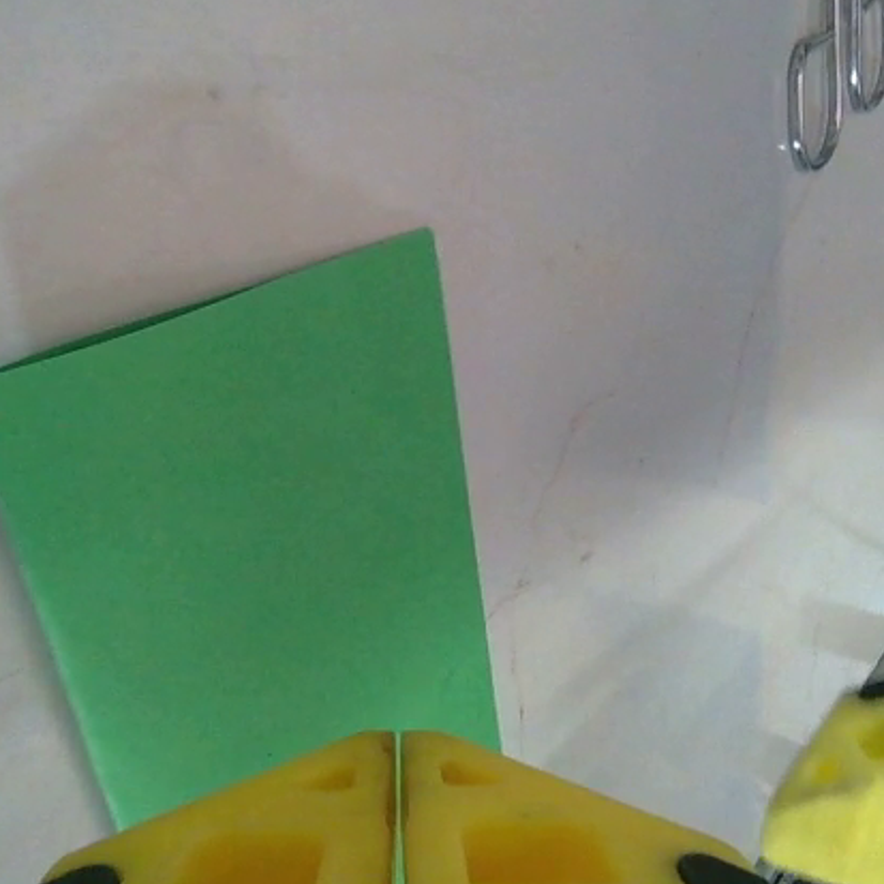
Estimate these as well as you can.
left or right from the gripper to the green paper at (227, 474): left
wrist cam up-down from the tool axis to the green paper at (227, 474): 1 centimetre up
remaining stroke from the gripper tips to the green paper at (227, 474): 6 centimetres
